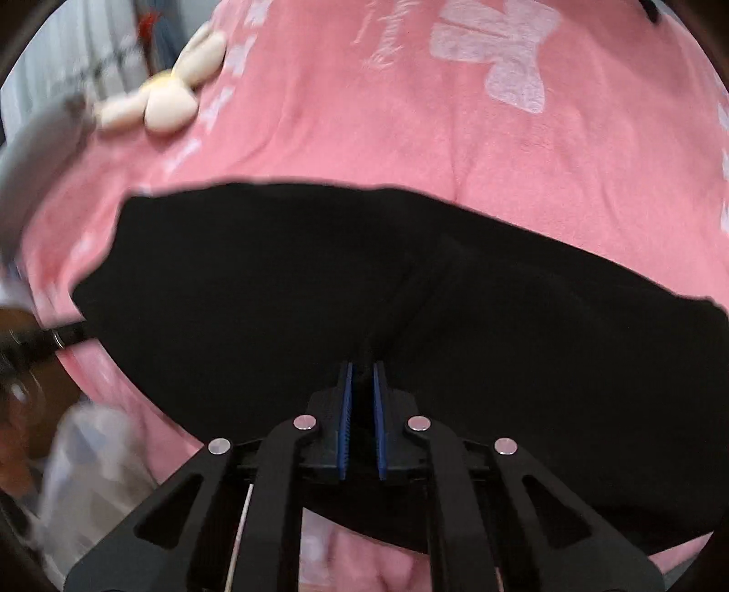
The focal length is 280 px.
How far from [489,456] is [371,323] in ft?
0.317

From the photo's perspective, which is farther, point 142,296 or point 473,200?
point 473,200

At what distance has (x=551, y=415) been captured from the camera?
0.108 metres

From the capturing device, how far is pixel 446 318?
5.68 inches

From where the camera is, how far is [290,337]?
14.9 cm

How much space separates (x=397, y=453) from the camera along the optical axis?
0.069 metres

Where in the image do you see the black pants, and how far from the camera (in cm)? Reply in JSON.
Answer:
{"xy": [318, 283], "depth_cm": 16.9}

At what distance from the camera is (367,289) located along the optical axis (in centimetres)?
16.4

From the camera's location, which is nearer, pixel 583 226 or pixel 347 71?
pixel 583 226

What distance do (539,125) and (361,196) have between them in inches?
13.10

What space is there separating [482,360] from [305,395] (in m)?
0.090

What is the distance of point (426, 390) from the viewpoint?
0.126 m

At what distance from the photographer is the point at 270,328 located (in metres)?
0.152

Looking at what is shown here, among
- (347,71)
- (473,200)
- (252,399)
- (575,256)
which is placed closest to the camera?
(252,399)

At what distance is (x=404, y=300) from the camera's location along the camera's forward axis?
0.154 metres

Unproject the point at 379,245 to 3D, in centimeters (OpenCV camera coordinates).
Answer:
(1.1, -3.3, 18.0)

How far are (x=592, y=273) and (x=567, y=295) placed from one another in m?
0.039

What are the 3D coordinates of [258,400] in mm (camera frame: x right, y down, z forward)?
(-53, 53, 129)
